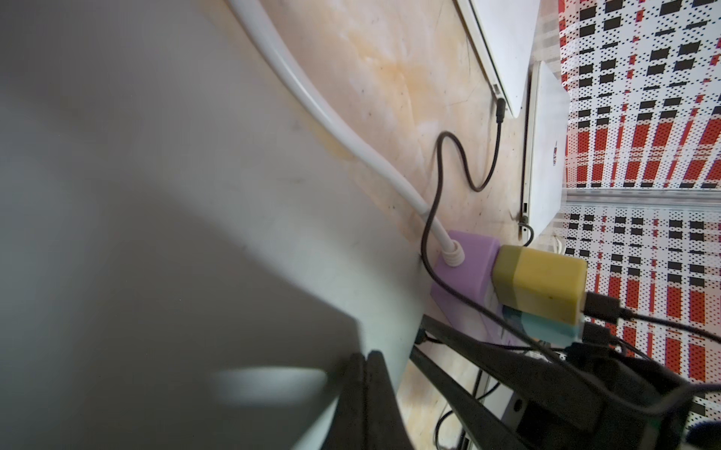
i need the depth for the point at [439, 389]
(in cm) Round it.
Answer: Somewhere near 13 cm.
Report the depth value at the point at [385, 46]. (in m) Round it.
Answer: Looks like 0.11 m.
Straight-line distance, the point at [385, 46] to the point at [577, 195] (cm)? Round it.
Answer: Straight line: 92 cm.
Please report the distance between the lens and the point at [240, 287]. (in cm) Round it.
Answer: Its depth is about 6 cm.
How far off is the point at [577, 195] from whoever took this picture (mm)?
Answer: Maybe 767 mm.
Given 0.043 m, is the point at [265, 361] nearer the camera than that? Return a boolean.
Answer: false
